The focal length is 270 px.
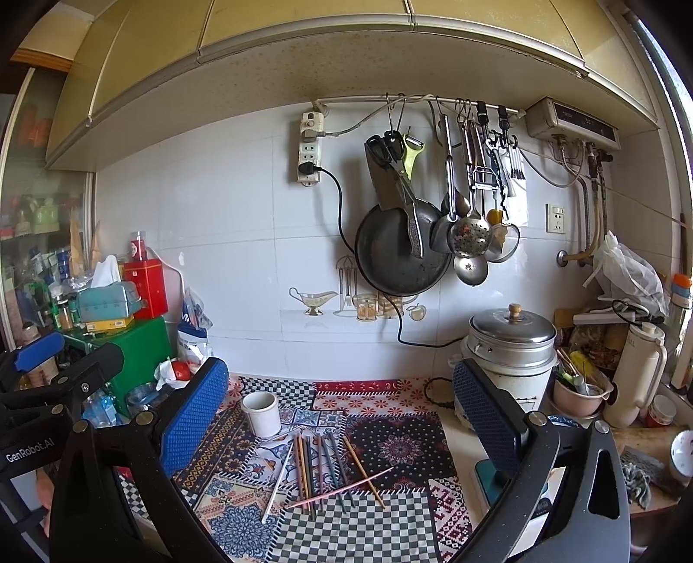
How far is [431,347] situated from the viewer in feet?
2.39

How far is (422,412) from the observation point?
0.66m

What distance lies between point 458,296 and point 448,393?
28.8 centimetres

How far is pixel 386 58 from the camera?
39.3 cm

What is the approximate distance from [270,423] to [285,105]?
851mm

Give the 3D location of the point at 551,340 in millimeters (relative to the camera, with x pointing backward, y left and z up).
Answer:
(-445, -467, -119)

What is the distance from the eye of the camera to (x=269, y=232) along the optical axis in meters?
0.71

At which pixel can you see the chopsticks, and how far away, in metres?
(320, 465), 0.488 metres

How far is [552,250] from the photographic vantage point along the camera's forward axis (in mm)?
624

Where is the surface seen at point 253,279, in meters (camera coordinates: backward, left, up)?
(-0.747, 0.246, 0.020)

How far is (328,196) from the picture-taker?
675 millimetres

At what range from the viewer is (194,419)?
0.08 m

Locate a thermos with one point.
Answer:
[637,373]

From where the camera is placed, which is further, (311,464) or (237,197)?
(237,197)

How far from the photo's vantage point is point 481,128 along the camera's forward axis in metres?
0.51

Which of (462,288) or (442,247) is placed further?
(462,288)

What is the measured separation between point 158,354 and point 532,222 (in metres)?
1.23

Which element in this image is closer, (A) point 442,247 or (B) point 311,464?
(B) point 311,464

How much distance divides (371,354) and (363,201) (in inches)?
16.78
